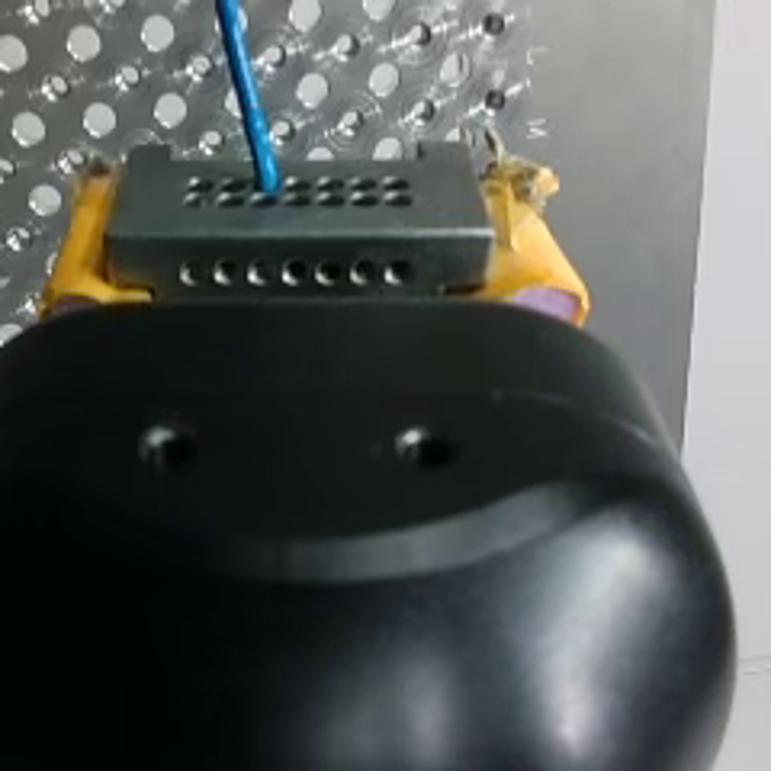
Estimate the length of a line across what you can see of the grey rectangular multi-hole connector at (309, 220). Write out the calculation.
Real span ≈ 4.8 cm
Edges: (110, 223), (489, 219)
Apparent span = sqrt((489 - 110)^2 + (223 - 219)^2) = 379 px
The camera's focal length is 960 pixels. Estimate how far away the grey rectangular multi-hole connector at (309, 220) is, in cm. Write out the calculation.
Depth = focal length * real span / apparent span = 960 * 4.8 / 379 = 12.2 cm
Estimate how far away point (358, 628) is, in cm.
6.4
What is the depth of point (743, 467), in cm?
110.2
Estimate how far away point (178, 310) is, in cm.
8.8
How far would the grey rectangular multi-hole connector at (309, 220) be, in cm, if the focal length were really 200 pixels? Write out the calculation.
Depth = focal length * real span / apparent span = 200 * 4.8 / 379 = 2.5 cm
